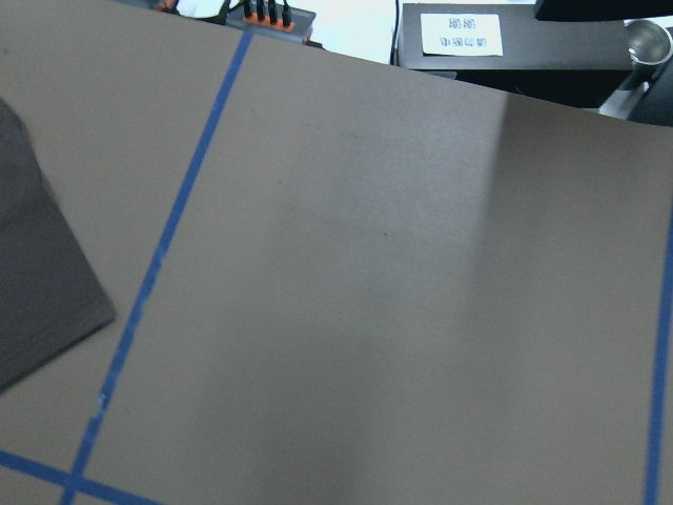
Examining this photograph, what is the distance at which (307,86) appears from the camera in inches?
17.50

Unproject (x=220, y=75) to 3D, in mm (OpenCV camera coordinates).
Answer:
(-109, -162, 449)

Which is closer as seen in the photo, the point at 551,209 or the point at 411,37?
the point at 551,209

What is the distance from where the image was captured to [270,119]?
43.5 centimetres

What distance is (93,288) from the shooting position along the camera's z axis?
0.39 meters

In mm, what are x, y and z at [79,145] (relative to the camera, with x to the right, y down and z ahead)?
(-229, -93, 431)

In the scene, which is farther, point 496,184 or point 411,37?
point 411,37

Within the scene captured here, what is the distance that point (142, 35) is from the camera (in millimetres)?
463

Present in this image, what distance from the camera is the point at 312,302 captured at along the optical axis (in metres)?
0.39

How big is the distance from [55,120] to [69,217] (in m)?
0.10

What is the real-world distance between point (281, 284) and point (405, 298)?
0.329 ft

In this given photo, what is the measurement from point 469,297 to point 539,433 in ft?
0.37

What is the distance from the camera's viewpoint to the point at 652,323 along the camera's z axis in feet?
1.25

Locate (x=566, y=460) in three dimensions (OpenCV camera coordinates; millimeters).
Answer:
(166, 152, 353)

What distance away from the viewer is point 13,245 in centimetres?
40.4

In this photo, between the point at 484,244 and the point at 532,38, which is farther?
the point at 532,38

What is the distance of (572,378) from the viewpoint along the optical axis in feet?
1.21

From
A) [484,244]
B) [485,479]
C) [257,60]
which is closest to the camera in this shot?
[485,479]

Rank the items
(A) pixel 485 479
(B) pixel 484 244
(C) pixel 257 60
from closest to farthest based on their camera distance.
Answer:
1. (A) pixel 485 479
2. (B) pixel 484 244
3. (C) pixel 257 60

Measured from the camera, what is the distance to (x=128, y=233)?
407 millimetres

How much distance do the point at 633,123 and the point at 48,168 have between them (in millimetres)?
516

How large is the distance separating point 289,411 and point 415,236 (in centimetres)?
17.1

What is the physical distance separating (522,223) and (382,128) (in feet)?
0.47
